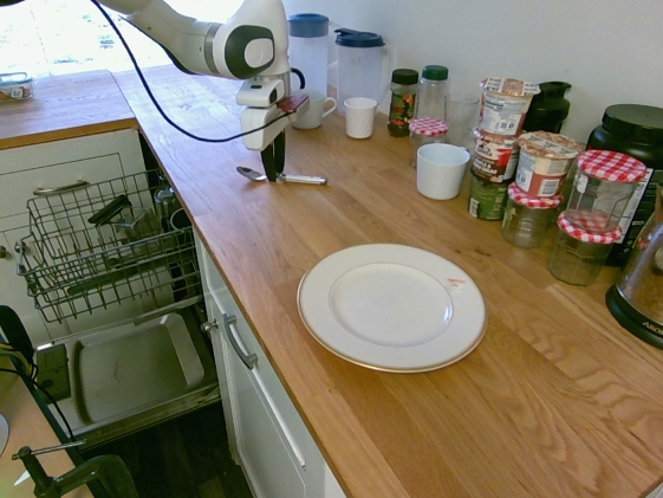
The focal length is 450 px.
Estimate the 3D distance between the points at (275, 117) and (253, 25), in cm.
18.4
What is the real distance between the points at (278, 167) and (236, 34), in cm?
32.9
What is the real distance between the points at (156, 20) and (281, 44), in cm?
21.1
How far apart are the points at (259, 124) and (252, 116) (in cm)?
2.0
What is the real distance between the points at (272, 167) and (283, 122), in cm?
9.3
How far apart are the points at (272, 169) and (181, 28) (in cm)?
30.4
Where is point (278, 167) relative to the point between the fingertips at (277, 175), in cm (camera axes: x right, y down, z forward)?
0.1, -2.0, 1.9
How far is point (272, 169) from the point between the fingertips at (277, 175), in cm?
5.0
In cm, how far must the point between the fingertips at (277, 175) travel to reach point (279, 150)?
5.3
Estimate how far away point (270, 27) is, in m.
0.776
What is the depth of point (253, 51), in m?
0.739
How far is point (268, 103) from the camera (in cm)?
80.6
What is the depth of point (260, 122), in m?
0.813
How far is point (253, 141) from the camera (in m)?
0.832
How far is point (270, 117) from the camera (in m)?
0.860
